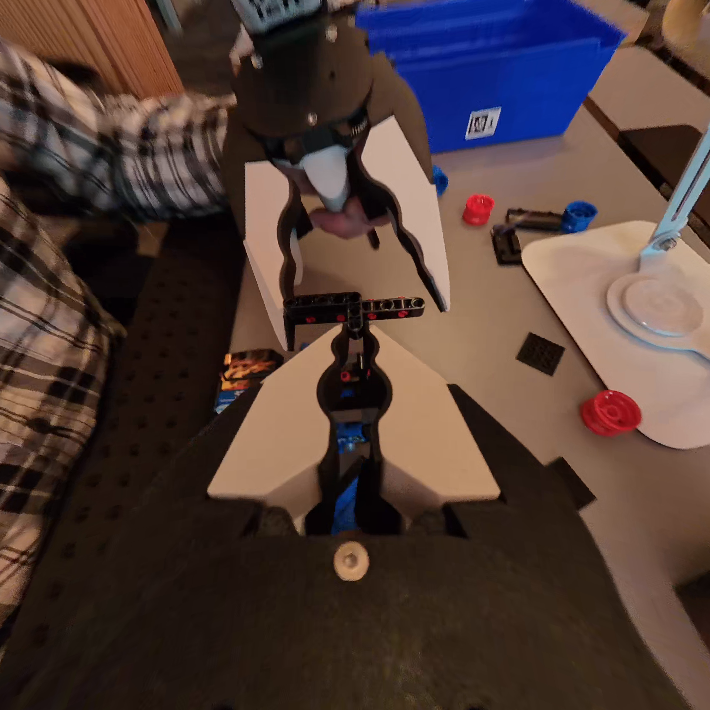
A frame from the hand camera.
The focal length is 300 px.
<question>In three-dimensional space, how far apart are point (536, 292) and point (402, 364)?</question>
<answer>26.7 cm</answer>
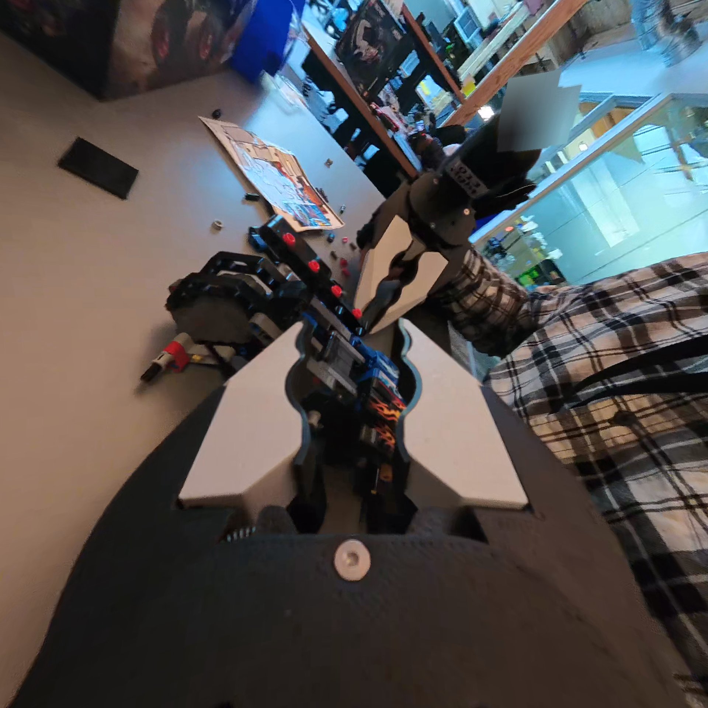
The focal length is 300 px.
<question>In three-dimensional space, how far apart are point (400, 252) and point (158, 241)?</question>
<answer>18.4 cm</answer>
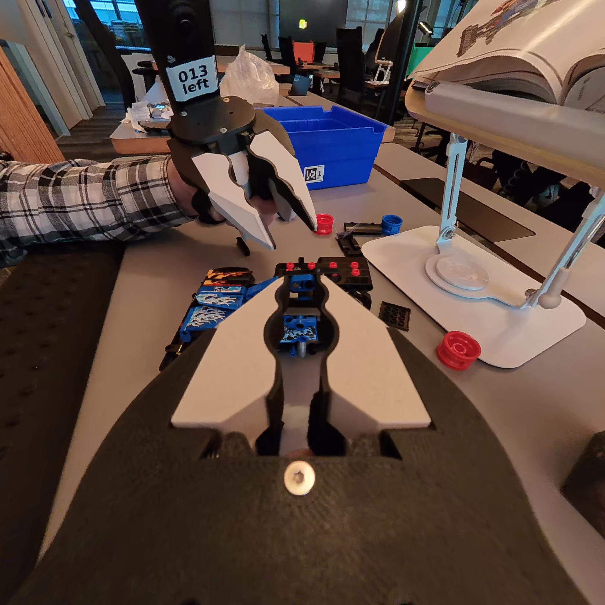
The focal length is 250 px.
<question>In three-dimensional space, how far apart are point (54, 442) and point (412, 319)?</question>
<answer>31.2 cm</answer>
